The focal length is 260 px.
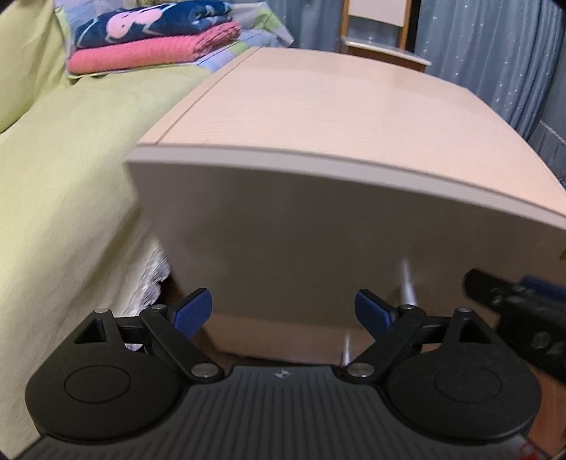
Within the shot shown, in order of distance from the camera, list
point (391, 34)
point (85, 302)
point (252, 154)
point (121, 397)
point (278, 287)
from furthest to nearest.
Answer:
point (391, 34) > point (85, 302) > point (278, 287) > point (252, 154) > point (121, 397)

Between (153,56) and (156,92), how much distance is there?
27.9cm

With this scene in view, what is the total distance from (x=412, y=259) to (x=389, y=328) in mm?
107

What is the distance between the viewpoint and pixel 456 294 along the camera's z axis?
0.194 meters

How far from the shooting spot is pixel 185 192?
150 millimetres

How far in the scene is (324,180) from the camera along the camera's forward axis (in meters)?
0.134

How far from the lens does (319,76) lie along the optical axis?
0.814 ft

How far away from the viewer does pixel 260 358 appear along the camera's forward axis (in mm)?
406

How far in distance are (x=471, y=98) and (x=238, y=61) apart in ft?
1.122

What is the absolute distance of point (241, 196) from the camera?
14.8 cm

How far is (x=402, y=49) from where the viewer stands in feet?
3.735

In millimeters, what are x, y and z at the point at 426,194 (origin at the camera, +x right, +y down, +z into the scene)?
(76, -18, 130)

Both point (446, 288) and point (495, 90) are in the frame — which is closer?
point (446, 288)

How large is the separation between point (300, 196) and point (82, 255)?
28.8 centimetres

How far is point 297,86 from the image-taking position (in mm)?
219

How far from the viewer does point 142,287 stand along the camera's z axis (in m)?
0.420

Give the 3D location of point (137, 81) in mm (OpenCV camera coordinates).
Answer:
(-332, -322, 450)

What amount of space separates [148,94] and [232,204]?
1.313 feet

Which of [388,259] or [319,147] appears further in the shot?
[388,259]

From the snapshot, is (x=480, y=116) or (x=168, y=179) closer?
(x=168, y=179)

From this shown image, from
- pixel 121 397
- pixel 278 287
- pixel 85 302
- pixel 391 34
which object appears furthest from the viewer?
pixel 391 34

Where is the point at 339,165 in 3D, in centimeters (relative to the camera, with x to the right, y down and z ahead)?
(2.8, -3.3, 13.8)

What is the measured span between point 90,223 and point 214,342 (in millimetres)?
257
